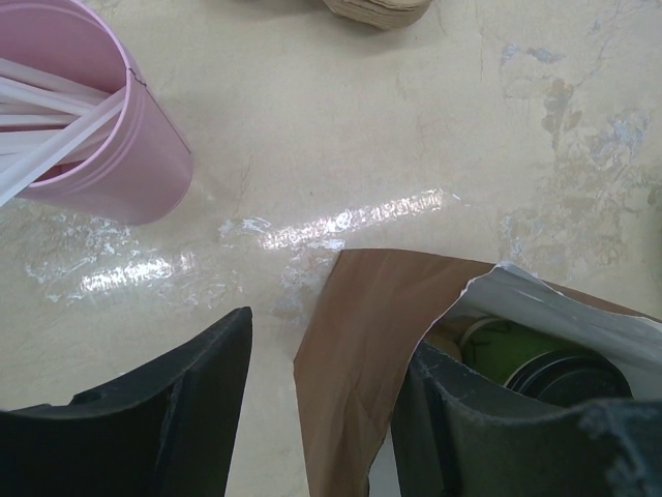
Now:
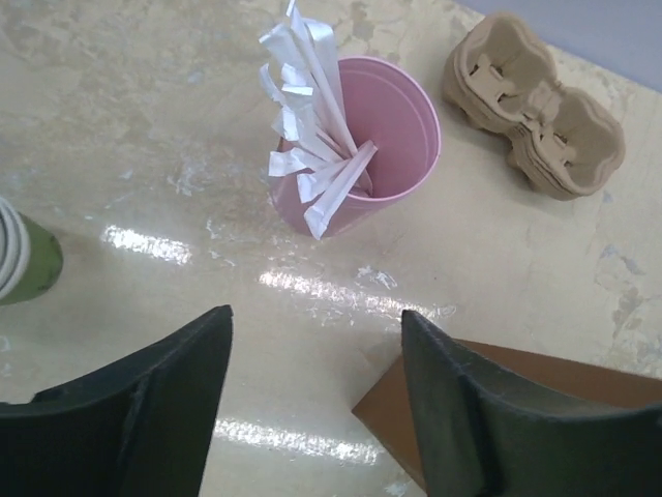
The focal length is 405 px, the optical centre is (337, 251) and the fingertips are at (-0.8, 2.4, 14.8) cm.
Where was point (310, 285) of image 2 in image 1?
[175, 274]
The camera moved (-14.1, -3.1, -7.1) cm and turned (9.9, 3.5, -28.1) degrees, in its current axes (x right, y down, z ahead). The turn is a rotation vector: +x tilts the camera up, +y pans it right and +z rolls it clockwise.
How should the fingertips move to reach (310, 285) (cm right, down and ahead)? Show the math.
Match in image 1: (175, 274)
Lens distortion: small
With the camera's turn undone = (175, 274) rotated by (-9.9, -3.5, 28.1) degrees = (137, 255)
Shift in x = 137 − 310 = -173 px
Pixels from centre = 137 − 337 = -200 px
Depth = (focal length × move right − pixels from centre × move ahead) / shift = (405 × (-14.1) − (-200) × (-7.1)) / (-173) = (-5710.5 − 1420) / (-173) = -7130.5 / (-173) = 41.2 cm
Right of the camera = (x − centre x) × depth / focal length = (310 − 337) × 41.2 / 405 = -2.7 cm
Down from the camera = (y − centre y) × depth / focal length = (285 − 251) × 41.2 / 405 = 3.5 cm
From the fingertips = (right, down, depth) − fingertips = (-2.7, 3.5, 41.2) − (-0.8, 2.4, 14.8) = (-1.9, 1.1, 26.4) cm
Between the fingers? no
